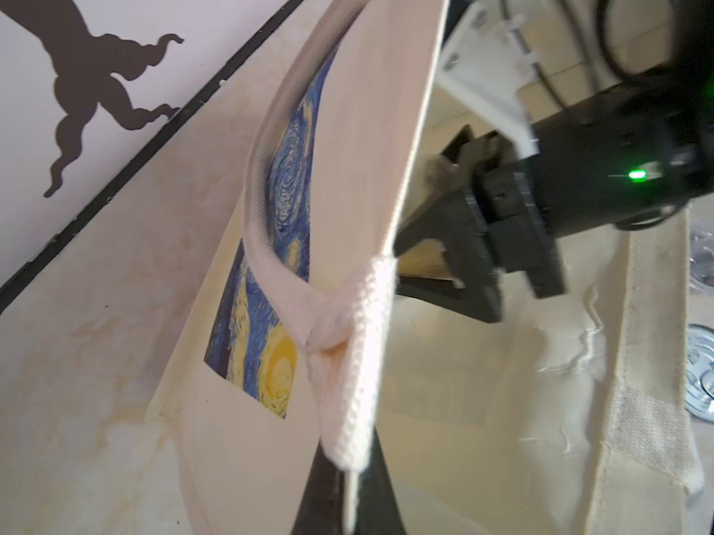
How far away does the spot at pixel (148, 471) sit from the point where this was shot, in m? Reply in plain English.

The spot at pixel (148, 471) appears at a camera distance of 0.319 meters.

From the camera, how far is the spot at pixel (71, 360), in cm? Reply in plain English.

The estimated depth of the spot at pixel (71, 360) from the camera is 34.6 centimeters.

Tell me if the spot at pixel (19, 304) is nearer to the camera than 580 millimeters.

yes

